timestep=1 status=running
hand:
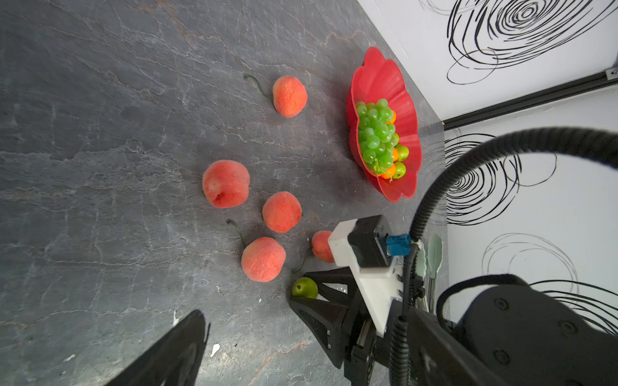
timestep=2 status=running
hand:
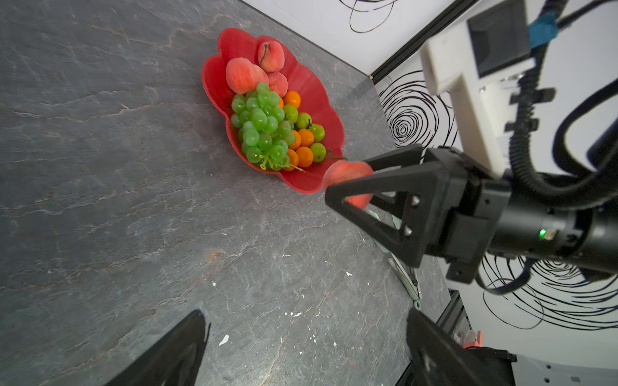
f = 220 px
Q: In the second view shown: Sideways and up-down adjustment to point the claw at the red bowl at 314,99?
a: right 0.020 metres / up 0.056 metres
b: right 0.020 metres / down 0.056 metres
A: a
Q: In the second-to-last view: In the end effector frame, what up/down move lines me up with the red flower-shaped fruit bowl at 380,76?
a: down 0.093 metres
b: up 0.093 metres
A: b
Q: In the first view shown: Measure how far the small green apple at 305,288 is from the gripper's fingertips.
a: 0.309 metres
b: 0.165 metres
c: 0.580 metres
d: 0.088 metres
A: b
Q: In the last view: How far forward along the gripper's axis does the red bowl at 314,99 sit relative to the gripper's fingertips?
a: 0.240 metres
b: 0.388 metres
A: b
